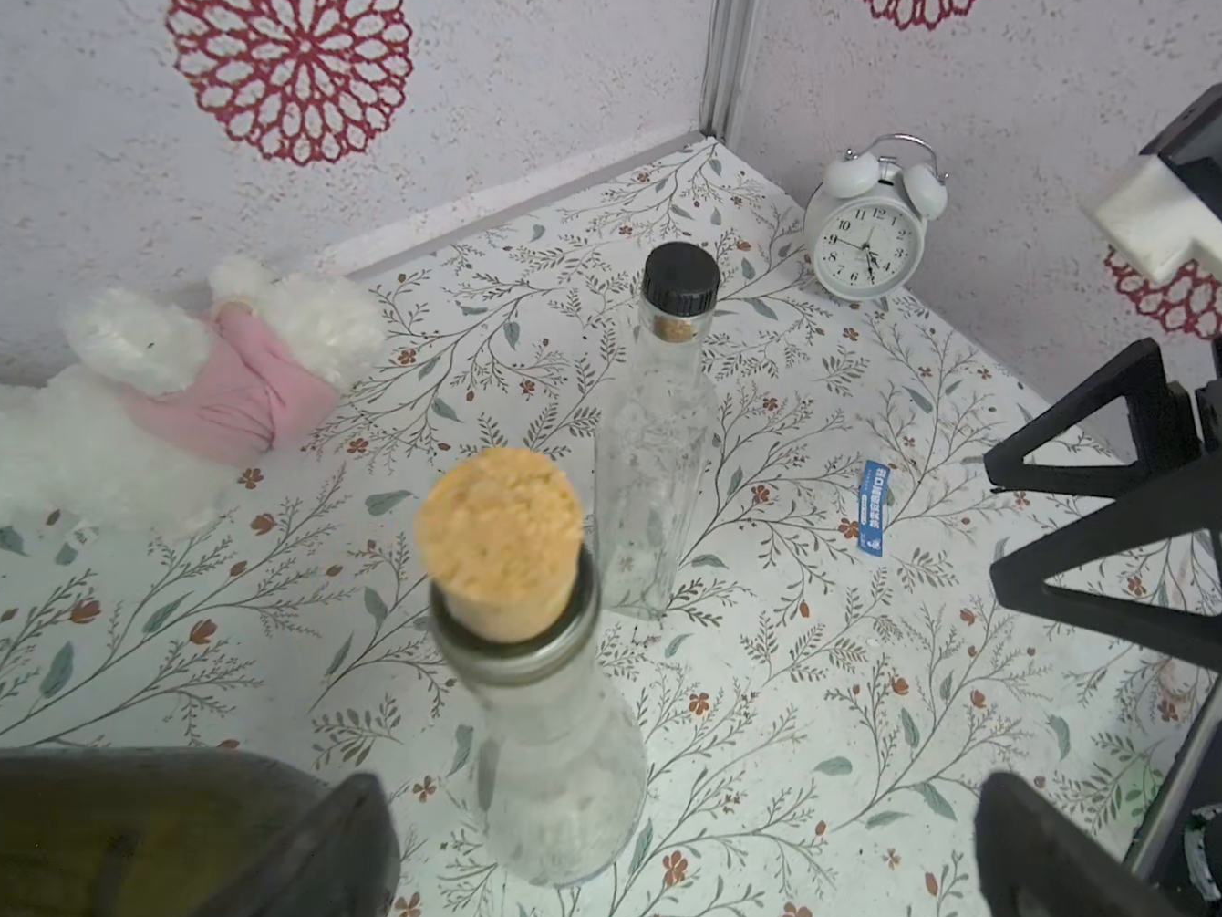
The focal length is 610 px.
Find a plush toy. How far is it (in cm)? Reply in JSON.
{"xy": [143, 410], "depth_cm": 34.4}
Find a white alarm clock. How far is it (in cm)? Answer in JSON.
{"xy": [873, 236], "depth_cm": 57.1}
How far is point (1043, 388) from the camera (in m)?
0.66
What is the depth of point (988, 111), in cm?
57.7
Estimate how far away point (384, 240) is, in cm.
58.8
